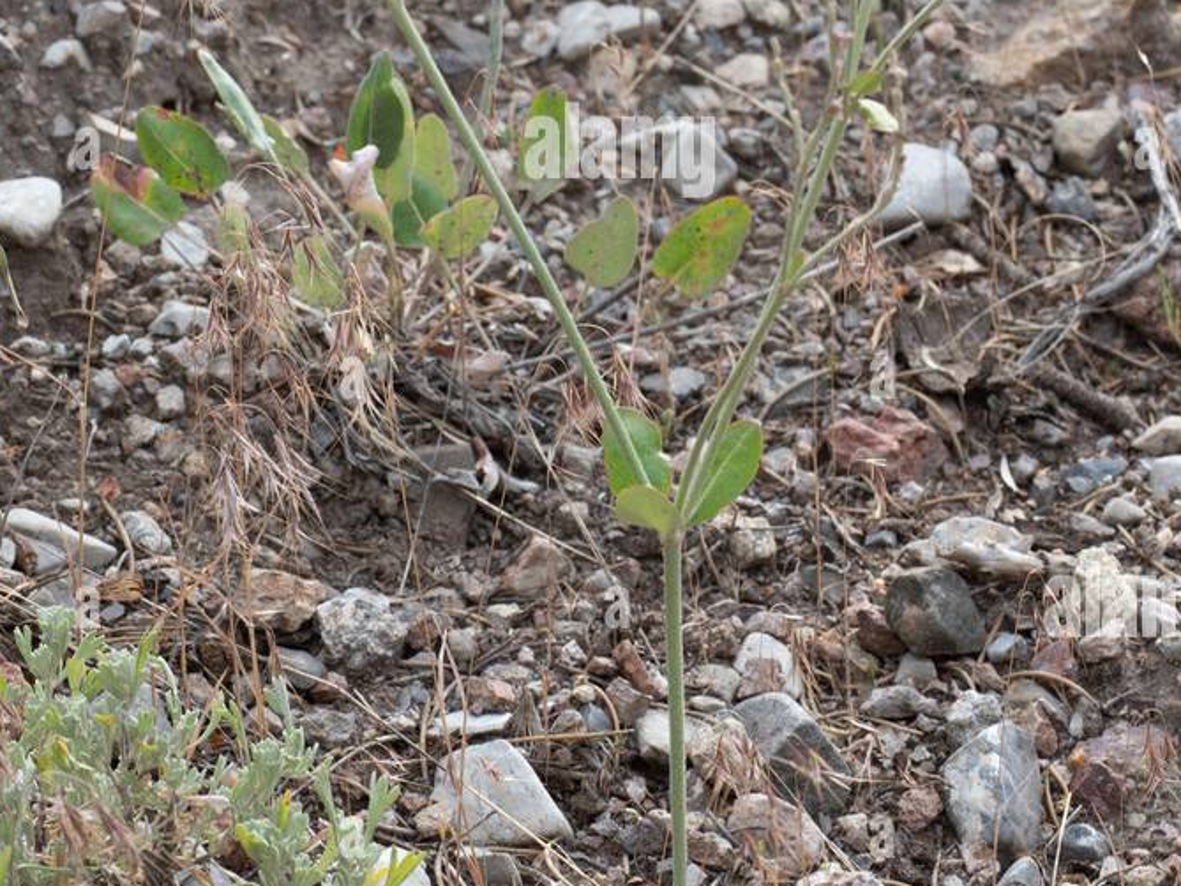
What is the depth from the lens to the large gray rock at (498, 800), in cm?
268.6
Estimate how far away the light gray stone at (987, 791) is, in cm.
272.9
